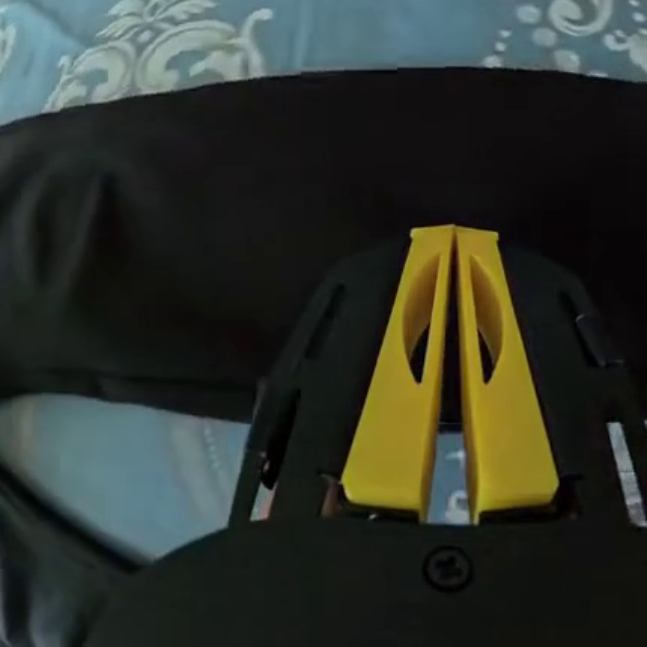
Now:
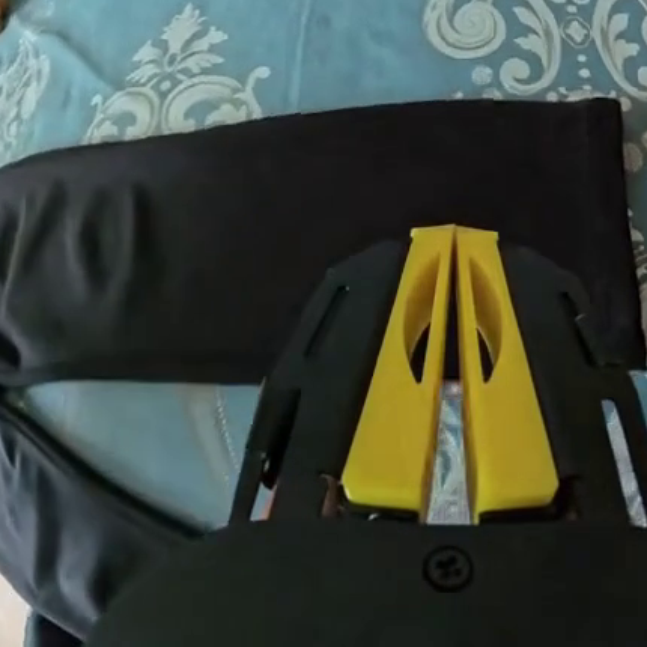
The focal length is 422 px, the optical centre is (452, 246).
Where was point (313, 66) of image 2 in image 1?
[326, 4]
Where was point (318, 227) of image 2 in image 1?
[339, 182]
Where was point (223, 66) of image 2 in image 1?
[216, 11]
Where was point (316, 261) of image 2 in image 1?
[338, 223]
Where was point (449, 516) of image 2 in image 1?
hidden
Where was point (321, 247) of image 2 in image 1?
[344, 206]
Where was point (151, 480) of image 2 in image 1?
[126, 514]
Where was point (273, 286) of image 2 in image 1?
[280, 258]
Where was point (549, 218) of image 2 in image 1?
[626, 167]
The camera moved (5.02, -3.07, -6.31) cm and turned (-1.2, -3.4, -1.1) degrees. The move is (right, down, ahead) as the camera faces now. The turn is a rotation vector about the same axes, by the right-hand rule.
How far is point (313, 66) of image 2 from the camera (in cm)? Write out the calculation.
In image 1: (326, 4)
Lens distortion: too large to triangulate
Estimated depth ≈ 35.0 cm
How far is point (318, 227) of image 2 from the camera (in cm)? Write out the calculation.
In image 1: (339, 182)
Lens distortion: small
With the camera's turn undone = (339, 182) rotated by (1.2, 3.4, 1.1) degrees = (366, 172)
Shift in y = 172 - 227 = -55 px
Pixels from centre = 172 - 246 = -74 px
Depth = (focal length * move down - pixels from centre * move ahead) / shift = (422 * (-3.07) - (-74) * (-6.31)) / (-55) = (-1295.54 - 466.94) / (-55) = -1762.48 / (-55) = 32.0 cm
